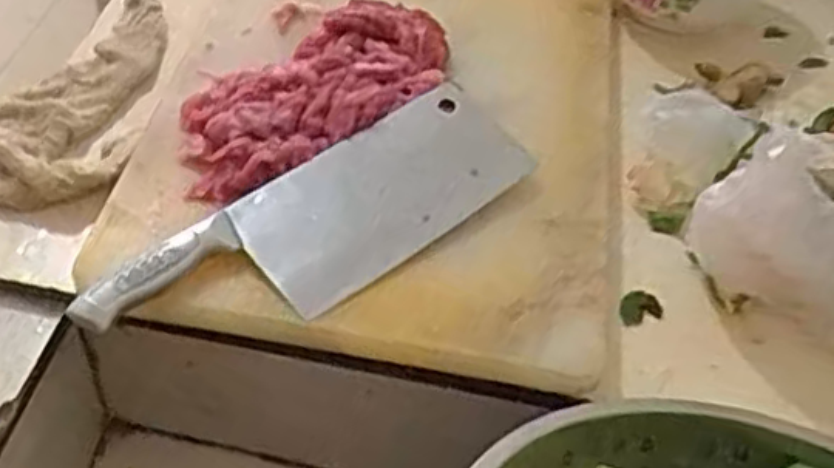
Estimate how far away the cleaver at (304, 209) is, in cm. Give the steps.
Edges: (99, 332), (489, 113)
Physical size ≈ 26.8 cm
Size in pixels = √((489 − 99)² + (332 − 113)²) = 447 px
Focal length ≈ 950 px
Depth = focal length × physical size / size in pixels = 950 × 26.8 / 447 = 57.0 cm
